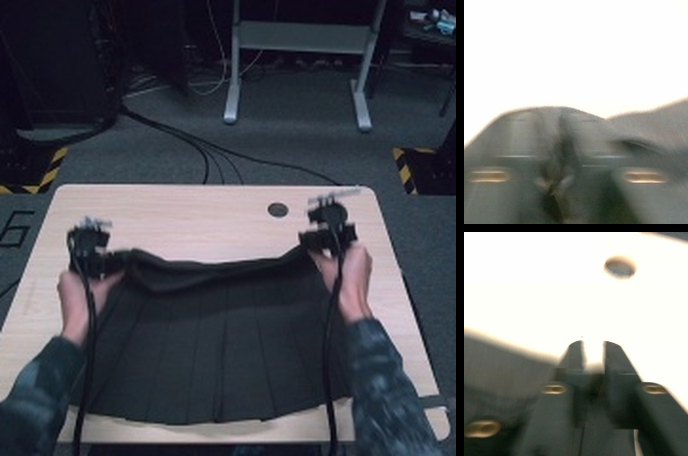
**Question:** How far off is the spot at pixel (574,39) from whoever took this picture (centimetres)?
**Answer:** 31.1 centimeters

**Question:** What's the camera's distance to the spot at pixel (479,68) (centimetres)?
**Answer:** 24.8 centimeters

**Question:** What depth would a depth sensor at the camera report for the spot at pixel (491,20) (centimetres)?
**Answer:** 28.5 centimeters

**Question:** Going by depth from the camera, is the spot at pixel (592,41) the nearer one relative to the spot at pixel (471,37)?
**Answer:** no

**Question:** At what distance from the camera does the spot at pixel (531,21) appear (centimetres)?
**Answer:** 30.4 centimeters

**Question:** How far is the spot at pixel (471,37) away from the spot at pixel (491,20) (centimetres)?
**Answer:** 3.4 centimeters

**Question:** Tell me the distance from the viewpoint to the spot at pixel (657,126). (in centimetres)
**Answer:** 27.7 centimeters

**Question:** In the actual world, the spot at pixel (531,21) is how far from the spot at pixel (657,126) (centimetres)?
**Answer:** 17.7 centimeters

